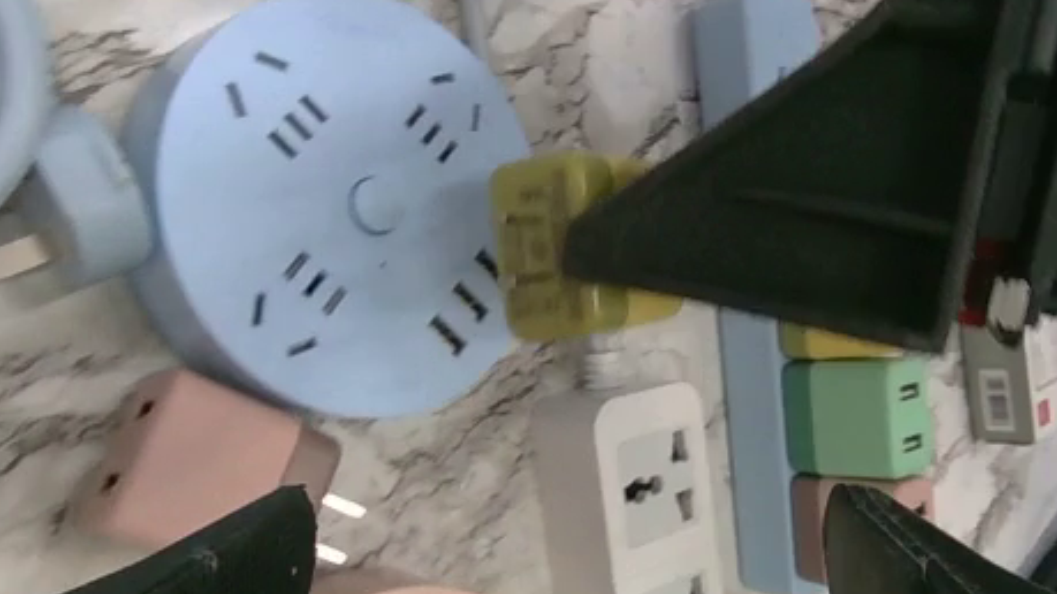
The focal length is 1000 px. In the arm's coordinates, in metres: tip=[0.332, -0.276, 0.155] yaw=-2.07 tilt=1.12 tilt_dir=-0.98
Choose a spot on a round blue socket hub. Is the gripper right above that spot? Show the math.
Round blue socket hub: pixel (325, 130)
Where the gripper would land: (202, 478)
Error right in the image ~ 0.016 m
Error up in the image ~ 0.085 m
Image right, in the arm's axes = (cos(yaw), sin(yaw)) = (cos(-2.07), sin(-2.07)) = (-0.479, -0.878)
Image up, in the arm's axes = (-sin(yaw), cos(yaw)) = (0.878, -0.479)
Move = error right * image right + error up * image up = 0.016 * (-0.479, -0.878) + 0.085 * (0.878, -0.479) = (0.067, -0.055) m
Goal = tip + move = (0.332, -0.276) + (0.067, -0.055) = (0.399, -0.331) m
Length of the move = sqrt(0.067**2 + (-0.055)**2) = 0.087 m
Lined up (within 0.02 m)? 0.087 >= 0.02, so no
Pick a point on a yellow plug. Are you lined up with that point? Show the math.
Yellow plug: pixel (563, 307)
Where the gripper would land: (202, 478)
Error right in the image ~ 0.049 m
Error up in the image ~ 0.039 m
Image right, in the arm's axes = (cos(yaw), sin(yaw)) = (cos(-2.07), sin(-2.07)) = (-0.479, -0.878)
Image up, in the arm's axes = (-sin(yaw), cos(yaw)) = (0.878, -0.479)
Move = error right * image right + error up * image up = 0.049 * (-0.479, -0.878) + 0.039 * (0.878, -0.479) = (0.011, -0.062) m
Goal = tip + move = (0.332, -0.276) + (0.011, -0.062) = (0.343, -0.338) m
Length of the move = sqrt(0.011**2 + (-0.062)**2) = 0.063 m
Lined up (within 0.02 m)? 0.063 >= 0.02, so no
